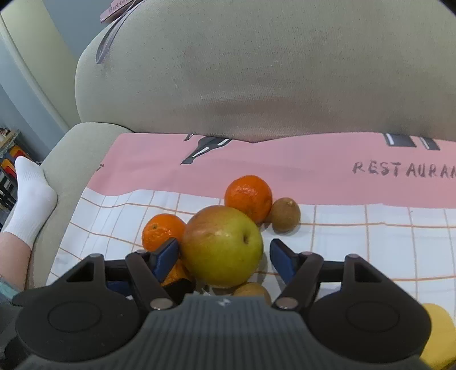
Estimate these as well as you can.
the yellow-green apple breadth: 50 mm
